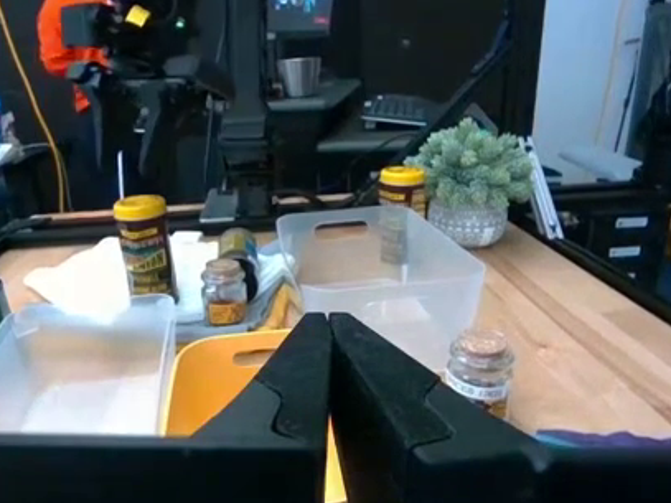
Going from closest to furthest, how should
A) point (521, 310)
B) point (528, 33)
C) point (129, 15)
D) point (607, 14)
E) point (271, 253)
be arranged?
1. point (129, 15)
2. point (521, 310)
3. point (271, 253)
4. point (528, 33)
5. point (607, 14)

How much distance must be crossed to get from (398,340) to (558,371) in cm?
12.2

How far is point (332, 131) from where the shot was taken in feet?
3.91

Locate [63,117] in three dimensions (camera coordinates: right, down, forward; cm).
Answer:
(-126.3, -62.2, 232.6)

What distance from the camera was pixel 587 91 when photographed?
2979 millimetres

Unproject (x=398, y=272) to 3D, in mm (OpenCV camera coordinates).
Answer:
(67, 24, 607)

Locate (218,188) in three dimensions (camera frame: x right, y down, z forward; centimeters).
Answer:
(-20.2, -10.7, 89.5)

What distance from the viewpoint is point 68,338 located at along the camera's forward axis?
16.10 inches

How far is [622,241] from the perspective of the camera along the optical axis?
33.63 inches

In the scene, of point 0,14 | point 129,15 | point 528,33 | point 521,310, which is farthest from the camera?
point 0,14

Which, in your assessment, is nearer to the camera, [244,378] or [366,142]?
[244,378]

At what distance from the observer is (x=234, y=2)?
2.263 feet

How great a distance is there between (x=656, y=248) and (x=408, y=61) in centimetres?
159.9

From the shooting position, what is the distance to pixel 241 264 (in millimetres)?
518

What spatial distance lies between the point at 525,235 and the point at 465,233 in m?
0.11

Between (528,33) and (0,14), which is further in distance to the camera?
(0,14)

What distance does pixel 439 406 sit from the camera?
6.8 centimetres

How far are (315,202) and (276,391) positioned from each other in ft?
2.52

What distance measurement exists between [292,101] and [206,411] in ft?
2.78

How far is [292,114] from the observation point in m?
1.07

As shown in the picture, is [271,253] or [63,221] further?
[63,221]

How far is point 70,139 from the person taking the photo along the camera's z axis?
236.1 cm

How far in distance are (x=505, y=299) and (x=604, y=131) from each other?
284.9 cm
